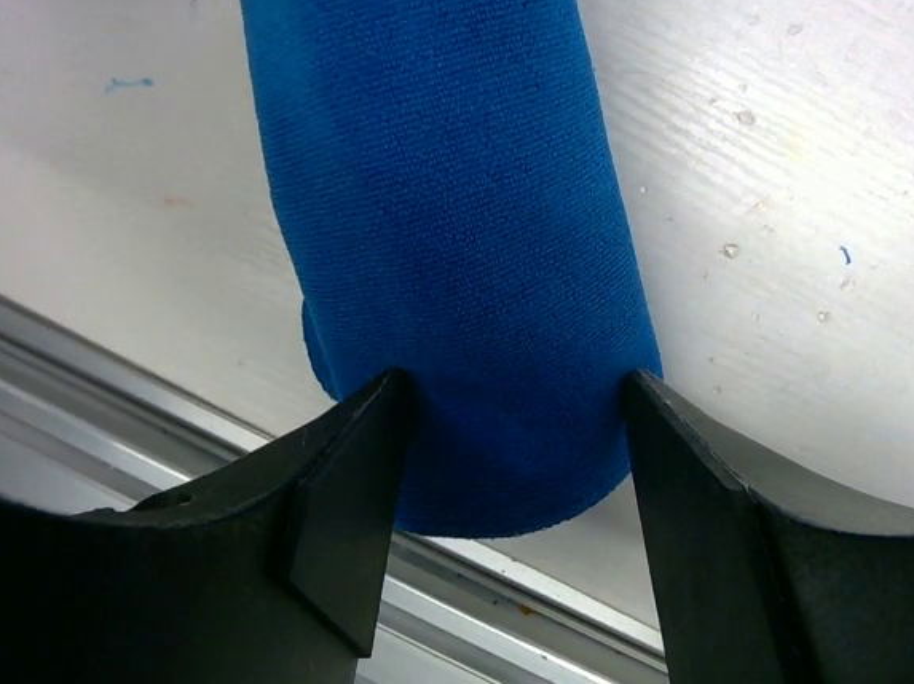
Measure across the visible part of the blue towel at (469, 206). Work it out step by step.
True size ≈ 8.0 cm
Edges: (288, 245), (616, 176)
Size in the image = √((616 - 288)² + (245 - 176)²) = 335 px
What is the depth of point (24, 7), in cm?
18.7
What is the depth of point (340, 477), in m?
0.094
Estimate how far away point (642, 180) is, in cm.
17.4
